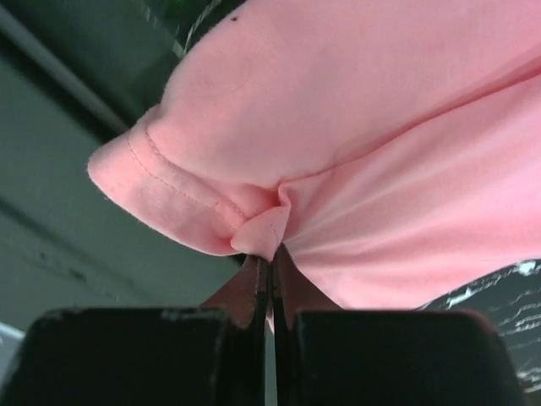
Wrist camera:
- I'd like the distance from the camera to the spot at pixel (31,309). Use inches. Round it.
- approximately 6 inches
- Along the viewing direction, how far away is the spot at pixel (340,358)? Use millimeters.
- approximately 31 millimeters
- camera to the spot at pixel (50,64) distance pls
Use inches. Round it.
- approximately 4 inches
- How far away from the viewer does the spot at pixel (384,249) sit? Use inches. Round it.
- approximately 6 inches
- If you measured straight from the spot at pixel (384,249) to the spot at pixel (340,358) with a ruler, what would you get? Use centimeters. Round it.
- approximately 13 centimeters
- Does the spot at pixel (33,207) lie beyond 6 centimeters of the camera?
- yes
